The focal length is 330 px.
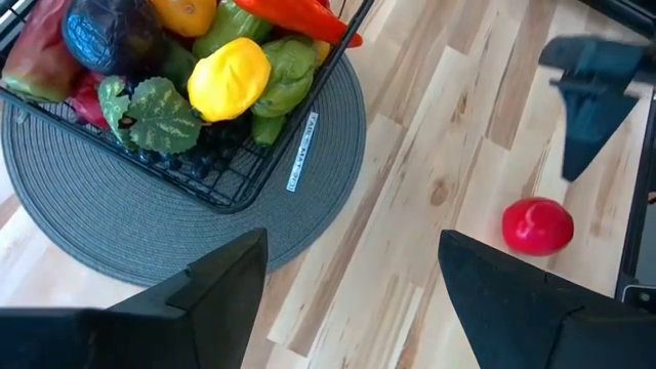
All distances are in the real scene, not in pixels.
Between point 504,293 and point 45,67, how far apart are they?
30.6 cm

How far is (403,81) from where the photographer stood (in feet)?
1.37

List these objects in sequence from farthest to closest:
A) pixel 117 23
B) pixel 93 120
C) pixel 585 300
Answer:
pixel 93 120
pixel 117 23
pixel 585 300

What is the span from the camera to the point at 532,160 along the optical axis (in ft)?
1.39

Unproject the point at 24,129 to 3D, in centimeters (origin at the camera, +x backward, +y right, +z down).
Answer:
(-32.5, -30.3, -5.7)

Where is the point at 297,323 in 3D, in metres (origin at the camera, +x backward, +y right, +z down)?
(-0.331, -0.033, 0.136)

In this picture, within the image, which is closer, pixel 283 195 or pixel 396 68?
pixel 283 195

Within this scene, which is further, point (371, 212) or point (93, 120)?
point (371, 212)

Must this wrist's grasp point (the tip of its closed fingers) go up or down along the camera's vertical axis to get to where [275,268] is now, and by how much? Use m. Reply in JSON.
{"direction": "down", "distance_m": 0.063}

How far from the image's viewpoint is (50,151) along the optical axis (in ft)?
1.06

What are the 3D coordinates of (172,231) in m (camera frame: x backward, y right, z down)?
(-0.328, -0.156, 0.043)

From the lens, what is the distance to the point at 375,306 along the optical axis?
348 millimetres

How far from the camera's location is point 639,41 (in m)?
0.51

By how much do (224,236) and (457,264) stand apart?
28.2 cm

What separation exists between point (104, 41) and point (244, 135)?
144mm

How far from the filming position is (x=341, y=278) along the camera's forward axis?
0.35 m

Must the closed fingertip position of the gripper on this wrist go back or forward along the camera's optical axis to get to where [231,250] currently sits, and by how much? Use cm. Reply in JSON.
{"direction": "back", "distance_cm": 2.4}

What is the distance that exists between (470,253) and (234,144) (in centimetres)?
28.1

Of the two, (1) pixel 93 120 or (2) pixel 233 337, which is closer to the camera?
(2) pixel 233 337

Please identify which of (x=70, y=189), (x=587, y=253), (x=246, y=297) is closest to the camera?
(x=246, y=297)

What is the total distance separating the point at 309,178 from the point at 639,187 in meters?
0.45

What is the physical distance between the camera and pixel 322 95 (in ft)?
1.28

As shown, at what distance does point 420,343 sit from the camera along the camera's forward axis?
1.139 ft

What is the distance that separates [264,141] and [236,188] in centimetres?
5.9

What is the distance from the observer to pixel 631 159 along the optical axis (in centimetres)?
45.2

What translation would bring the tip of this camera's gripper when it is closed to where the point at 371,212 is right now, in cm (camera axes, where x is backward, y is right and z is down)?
(-26.0, 3.6, 0.9)

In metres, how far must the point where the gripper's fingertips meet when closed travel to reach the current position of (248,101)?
0.16
